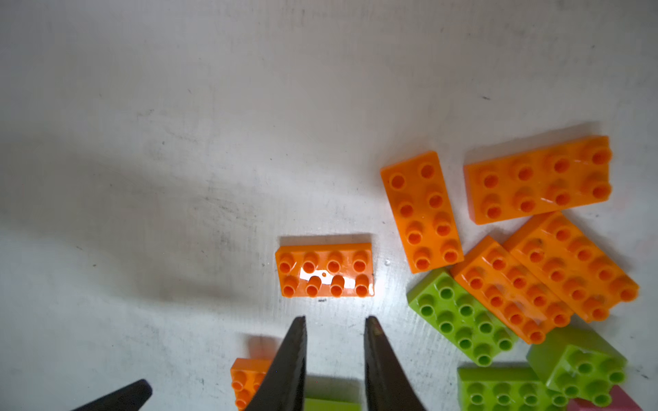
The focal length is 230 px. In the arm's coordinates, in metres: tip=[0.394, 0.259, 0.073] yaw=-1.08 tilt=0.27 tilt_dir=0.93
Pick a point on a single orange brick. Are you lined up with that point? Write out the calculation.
Single orange brick: at (324, 271)
Where the gripper would land: (341, 268)
Offset right in the image ≈ -0.012 m
Offset up in the image ≈ -0.003 m
Image right, in the arm's axes = (cos(yaw), sin(yaw)) = (cos(-1.08), sin(-1.08)) = (0.471, -0.882)
Image up, in the arm's axes = (-sin(yaw), cos(yaw)) = (0.882, 0.471)
Move = offset right × image right + offset up × image up = -0.012 × (0.471, -0.882) + (-0.003) × (0.882, 0.471) = (-0.008, 0.009) m
New position = tip + move = (0.394, 0.259) + (-0.008, 0.009) = (0.386, 0.268) m
Length of the move = √((-0.008)² + 0.009²) = 0.012 m
Lined up (within 0.02 m)? 0.012 < 0.02, so yes
